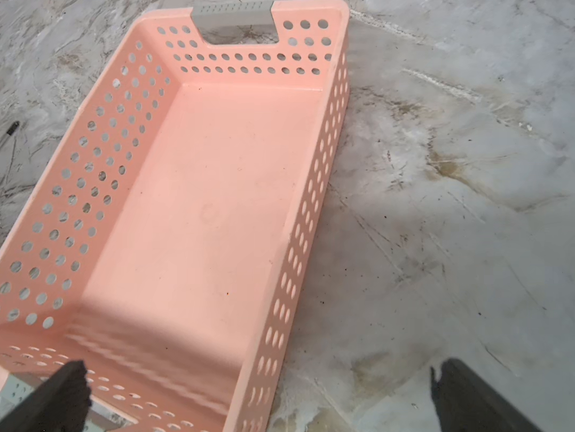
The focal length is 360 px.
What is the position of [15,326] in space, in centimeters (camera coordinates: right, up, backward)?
(-20.3, -7.6, -26.5)

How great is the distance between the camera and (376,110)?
0.31 m

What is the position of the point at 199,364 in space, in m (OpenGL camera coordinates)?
(-0.064, -0.098, -0.267)

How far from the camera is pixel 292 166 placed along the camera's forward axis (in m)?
0.30

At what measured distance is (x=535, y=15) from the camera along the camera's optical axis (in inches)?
11.69

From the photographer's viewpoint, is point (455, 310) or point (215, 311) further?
point (215, 311)

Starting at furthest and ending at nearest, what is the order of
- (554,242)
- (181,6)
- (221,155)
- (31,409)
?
(181,6) → (221,155) → (554,242) → (31,409)

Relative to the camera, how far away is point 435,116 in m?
0.29

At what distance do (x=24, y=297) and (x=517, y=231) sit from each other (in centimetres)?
35.2

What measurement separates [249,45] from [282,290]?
20.9cm

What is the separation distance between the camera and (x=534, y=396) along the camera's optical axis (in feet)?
0.70

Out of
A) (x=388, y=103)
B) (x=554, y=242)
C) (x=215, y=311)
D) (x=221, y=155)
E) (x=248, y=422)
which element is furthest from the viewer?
(x=221, y=155)

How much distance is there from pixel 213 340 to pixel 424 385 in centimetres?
14.1

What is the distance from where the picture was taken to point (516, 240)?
242 millimetres

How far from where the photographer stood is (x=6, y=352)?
0.773 ft

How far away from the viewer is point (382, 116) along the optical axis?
302mm

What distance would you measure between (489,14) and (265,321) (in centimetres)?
31.0

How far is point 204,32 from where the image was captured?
0.32 metres

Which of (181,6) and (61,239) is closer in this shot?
(61,239)

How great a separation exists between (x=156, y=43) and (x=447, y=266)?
1.025 ft

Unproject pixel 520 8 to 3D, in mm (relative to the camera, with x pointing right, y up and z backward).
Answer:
(197, 167, -304)

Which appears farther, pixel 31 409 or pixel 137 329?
pixel 137 329

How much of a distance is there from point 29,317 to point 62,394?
0.795 feet
